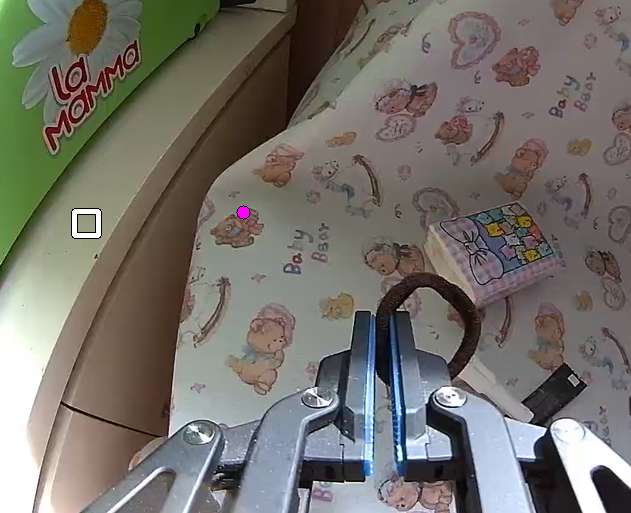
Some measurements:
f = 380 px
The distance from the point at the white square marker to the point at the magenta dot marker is 102 mm.
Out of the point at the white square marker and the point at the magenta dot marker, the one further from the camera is the point at the magenta dot marker.
